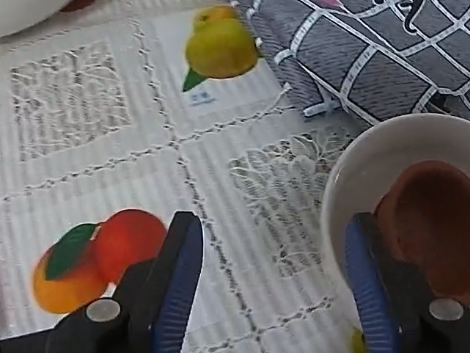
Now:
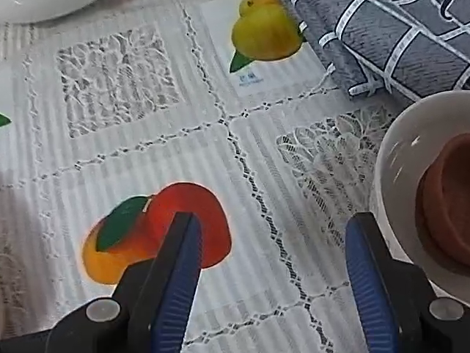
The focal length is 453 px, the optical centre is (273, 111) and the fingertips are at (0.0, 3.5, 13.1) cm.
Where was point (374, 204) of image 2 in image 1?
[327, 233]
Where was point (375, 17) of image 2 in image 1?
[331, 34]
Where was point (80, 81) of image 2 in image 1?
[31, 102]
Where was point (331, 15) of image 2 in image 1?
[286, 31]
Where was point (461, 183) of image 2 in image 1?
[419, 213]
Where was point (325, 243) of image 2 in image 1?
[277, 273]
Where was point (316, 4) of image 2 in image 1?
[271, 20]
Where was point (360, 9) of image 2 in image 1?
[315, 25]
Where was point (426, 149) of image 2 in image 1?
[380, 179]
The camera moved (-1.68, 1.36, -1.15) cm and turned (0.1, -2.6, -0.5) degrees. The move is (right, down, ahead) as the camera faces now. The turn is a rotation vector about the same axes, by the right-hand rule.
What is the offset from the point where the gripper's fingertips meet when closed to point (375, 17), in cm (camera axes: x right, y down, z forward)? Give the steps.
In image 1: (331, 34)
Lens distortion: too large to triangulate
Depth ≈ 26.8 cm
Right of the camera ≈ 6.2 cm
Down from the camera ≈ -5.8 cm
From the fingertips = (right, down, depth) - fingertips = (6.2, -5.8, 26.8) - (0.0, 3.5, 13.1) = (6.2, -9.3, 13.7) cm
Would the fingertips close on that exact spot? no
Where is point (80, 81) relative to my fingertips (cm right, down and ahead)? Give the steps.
In image 1: (31, 102)
Lens distortion: too large to triangulate
Depth ≈ 29.6 cm
Right of the camera ≈ -13.6 cm
Down from the camera ≈ -2.1 cm
From the fingertips = (right, down, depth) - fingertips = (-13.6, -2.1, 29.6) - (0.0, 3.5, 13.1) = (-13.6, -5.6, 16.5) cm
Would the fingertips close on that exact spot? no
